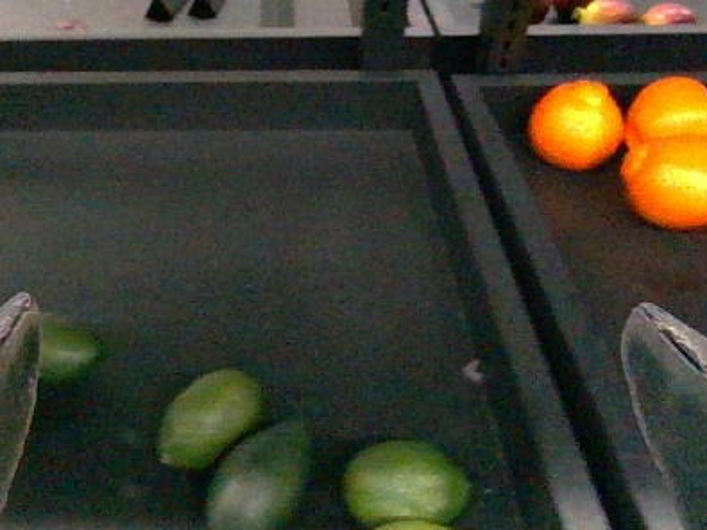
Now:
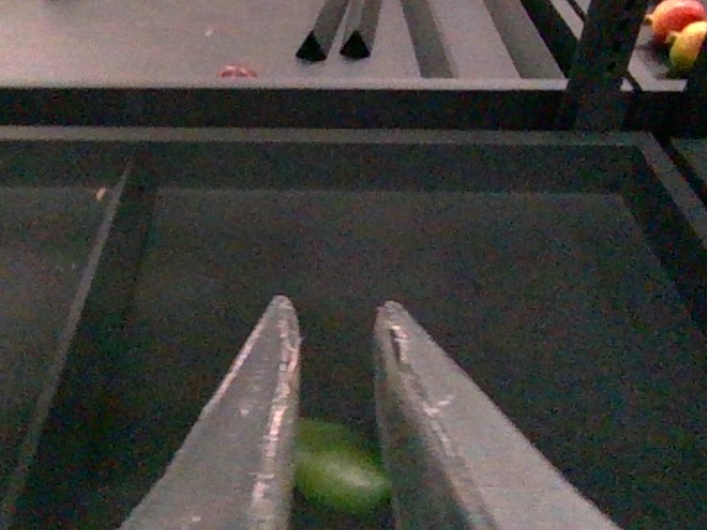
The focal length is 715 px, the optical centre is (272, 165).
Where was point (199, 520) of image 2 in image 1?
on the gripper
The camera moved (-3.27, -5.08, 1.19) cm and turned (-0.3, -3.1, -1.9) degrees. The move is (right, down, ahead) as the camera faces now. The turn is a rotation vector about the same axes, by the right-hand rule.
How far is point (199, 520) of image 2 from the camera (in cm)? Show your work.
Match in image 1: it moves with the camera, so can't triangulate
Depth by eye ~ 6.1 cm
